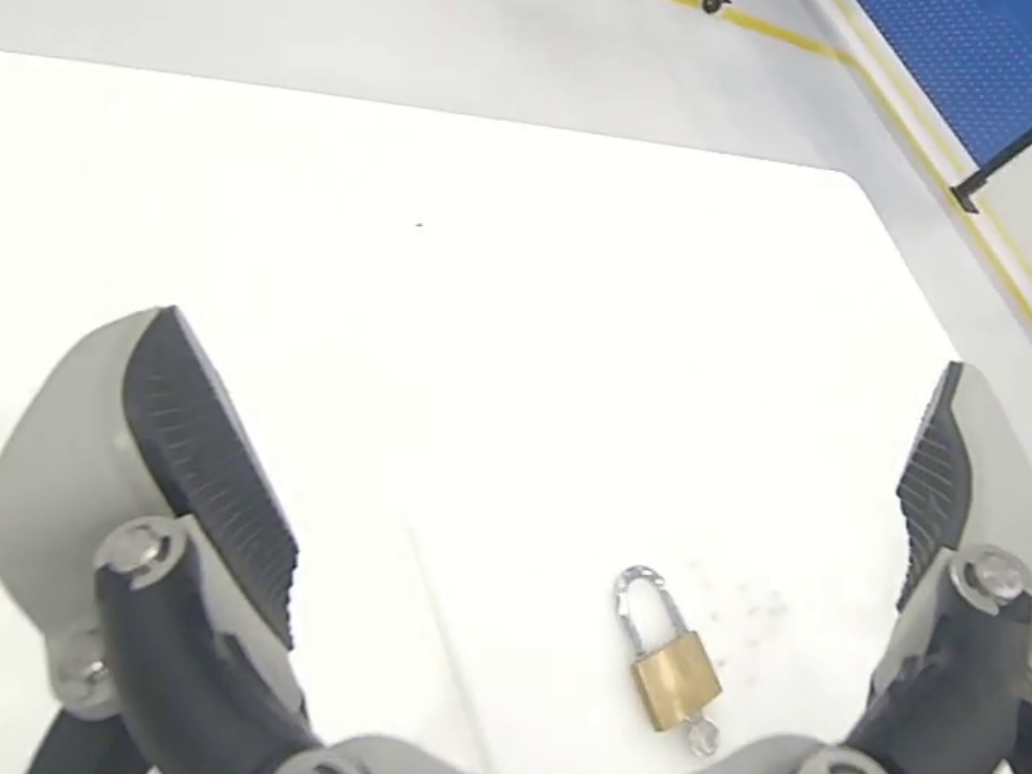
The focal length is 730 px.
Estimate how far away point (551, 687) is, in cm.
33.5
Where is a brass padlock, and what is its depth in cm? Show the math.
Location: (675, 679)
Edge pixels: (633, 676), (703, 647)
Apparent size = sqrt((703 - 633)^2 + (676 - 647)^2) = 76 px
True size ≈ 4.0 cm
Depth = focal length * true size / apparent size = 730 * 4.0 / 76 = 38.4 cm
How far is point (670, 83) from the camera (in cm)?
224.6
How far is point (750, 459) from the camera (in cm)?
48.7
